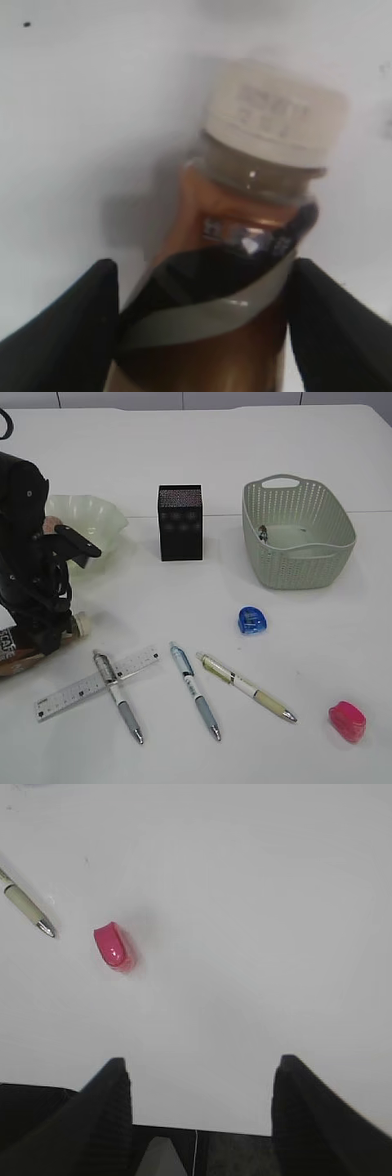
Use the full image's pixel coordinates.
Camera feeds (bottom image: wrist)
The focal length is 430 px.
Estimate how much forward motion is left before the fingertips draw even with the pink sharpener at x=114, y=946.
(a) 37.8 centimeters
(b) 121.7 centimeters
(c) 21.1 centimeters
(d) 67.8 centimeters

c

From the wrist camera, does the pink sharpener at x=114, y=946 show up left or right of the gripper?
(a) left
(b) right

a

